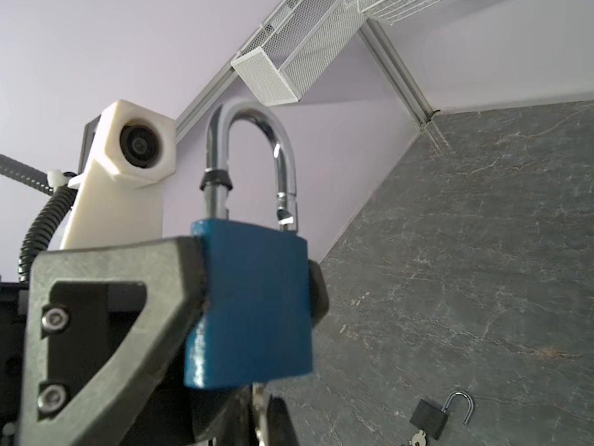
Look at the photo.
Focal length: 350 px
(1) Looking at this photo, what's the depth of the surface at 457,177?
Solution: The surface at 457,177 appears at a camera distance of 66.2 cm.
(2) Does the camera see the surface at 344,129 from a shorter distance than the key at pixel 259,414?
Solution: no
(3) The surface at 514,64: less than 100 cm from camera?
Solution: yes
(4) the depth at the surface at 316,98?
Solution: The distance from the camera to the surface at 316,98 is 76.4 cm.
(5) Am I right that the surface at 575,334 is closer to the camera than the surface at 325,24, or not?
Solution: yes
